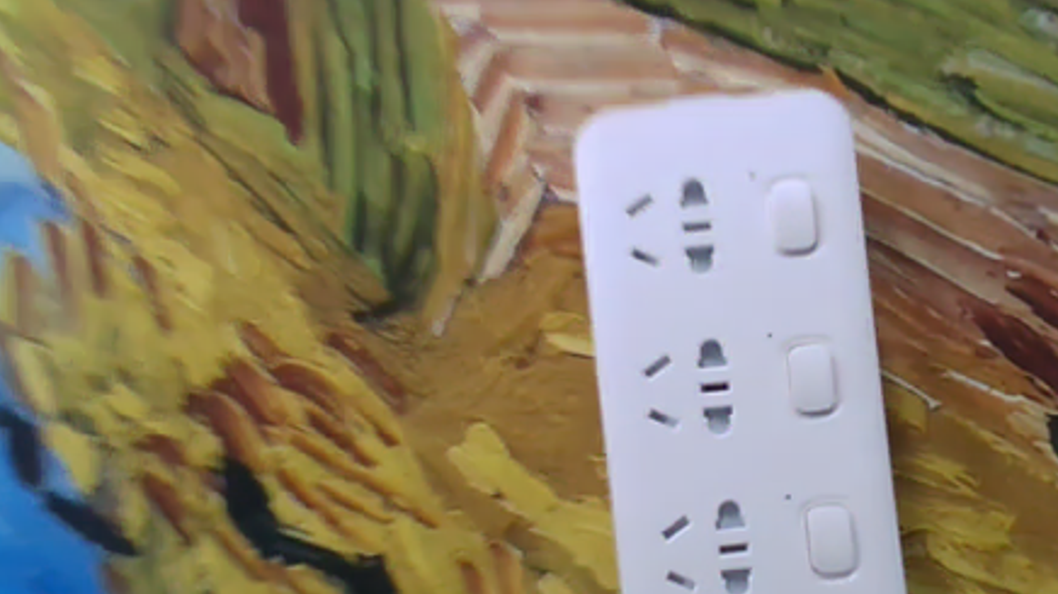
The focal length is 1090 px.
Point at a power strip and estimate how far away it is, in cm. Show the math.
Location: (738, 372)
Opposite edges: (605, 426), (880, 396)
Apparent size = sqrt((880 - 605)^2 + (426 - 396)^2) = 277 px
Physical size: about 7.1 cm
Depth = focal length * physical size / apparent size = 1090 * 7.1 / 277 = 27.9 cm
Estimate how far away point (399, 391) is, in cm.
30.7
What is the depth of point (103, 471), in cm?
30.5
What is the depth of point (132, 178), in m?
0.307
